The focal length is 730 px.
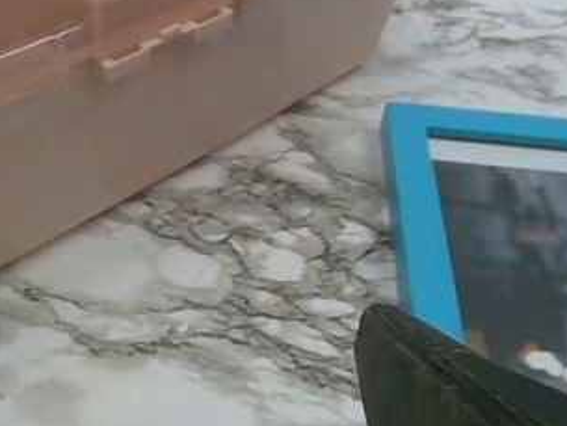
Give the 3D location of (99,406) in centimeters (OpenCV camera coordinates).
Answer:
(-7.4, 7.8, 28.6)

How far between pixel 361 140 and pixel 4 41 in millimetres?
234

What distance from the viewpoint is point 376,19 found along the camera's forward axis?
444mm

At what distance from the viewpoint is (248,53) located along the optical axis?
346 millimetres

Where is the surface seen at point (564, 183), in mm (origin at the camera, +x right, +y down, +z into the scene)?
(144, -15, 403)

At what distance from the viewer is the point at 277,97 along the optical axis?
0.409m

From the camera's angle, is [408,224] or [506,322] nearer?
[506,322]

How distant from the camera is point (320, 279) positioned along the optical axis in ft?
1.148

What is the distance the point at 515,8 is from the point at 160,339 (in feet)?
1.275

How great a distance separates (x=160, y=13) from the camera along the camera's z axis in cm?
28.0

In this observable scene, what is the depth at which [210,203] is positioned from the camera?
1.237 ft

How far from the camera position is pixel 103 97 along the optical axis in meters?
0.284

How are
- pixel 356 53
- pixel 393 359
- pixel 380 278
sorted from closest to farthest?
pixel 393 359, pixel 380 278, pixel 356 53

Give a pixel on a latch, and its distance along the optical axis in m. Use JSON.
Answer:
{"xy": [164, 17], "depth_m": 0.282}

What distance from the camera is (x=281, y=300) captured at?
1.110 ft

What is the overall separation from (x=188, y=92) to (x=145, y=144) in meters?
0.031

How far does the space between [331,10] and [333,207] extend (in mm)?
102

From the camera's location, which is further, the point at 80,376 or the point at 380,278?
the point at 380,278
